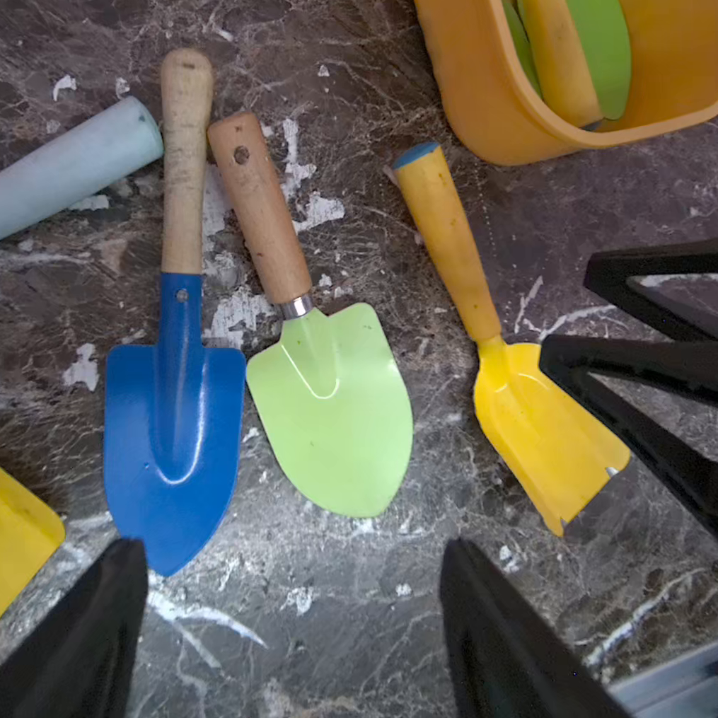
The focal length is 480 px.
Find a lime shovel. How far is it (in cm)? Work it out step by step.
Location: (329, 392)
Opposite edges: (221, 121), (377, 515)
Size in the image = √((377 - 221)² + (515 - 121)²) = 424 px
Actual size ≈ 19.0 cm
Depth = focal length × actual size / size in the image = 480 × 19.0 / 424 = 21.5 cm
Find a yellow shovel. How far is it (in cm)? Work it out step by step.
Location: (559, 451)
Opposite edges: (403, 195), (591, 498)
Size in the image = √((591 - 403)² + (498 - 195)²) = 357 px
Actual size ≈ 18.5 cm
Depth = focal length × actual size / size in the image = 480 × 18.5 / 357 = 24.9 cm
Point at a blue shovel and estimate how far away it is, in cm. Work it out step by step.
Location: (173, 387)
Opposite edges: (159, 572), (202, 53)
Size in the image = √((202 - 159)² + (572 - 53)²) = 521 px
Actual size ≈ 21.0 cm
Depth = focal length × actual size / size in the image = 480 × 21.0 / 521 = 19.3 cm
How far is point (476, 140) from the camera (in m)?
0.257
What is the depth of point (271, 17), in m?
0.250
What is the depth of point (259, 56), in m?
0.246
